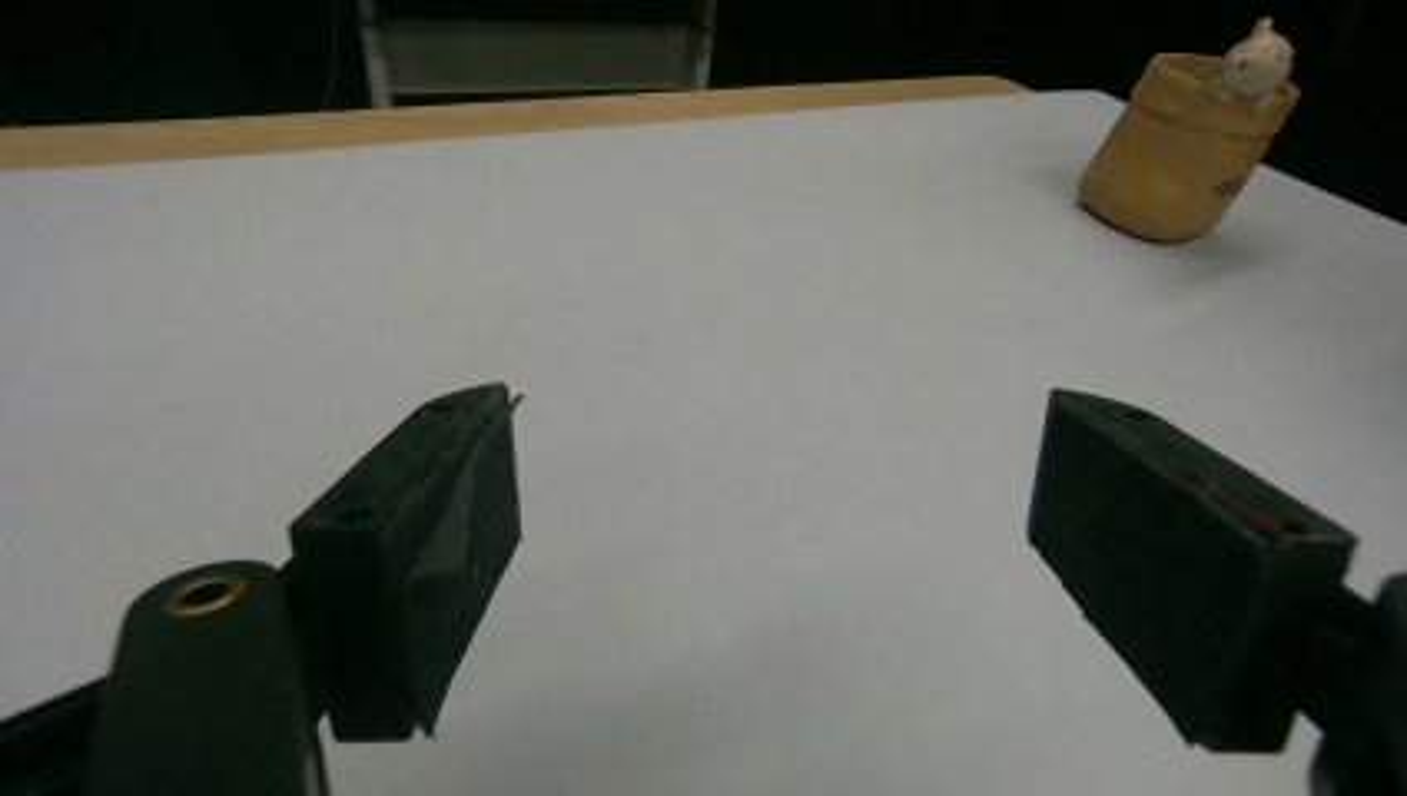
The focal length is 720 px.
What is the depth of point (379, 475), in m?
0.071
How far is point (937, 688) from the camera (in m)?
0.176
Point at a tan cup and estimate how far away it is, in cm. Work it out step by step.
Location: (1176, 147)
Opposite edges: (1133, 87), (1256, 165)
Size in pixels = √((1256 - 1133)² + (165 - 87)²) = 146 px
True size ≈ 7.4 cm
Depth = focal length · true size / size in pixels = 720 · 7.4 / 146 = 36.5 cm
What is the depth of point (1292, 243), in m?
0.422
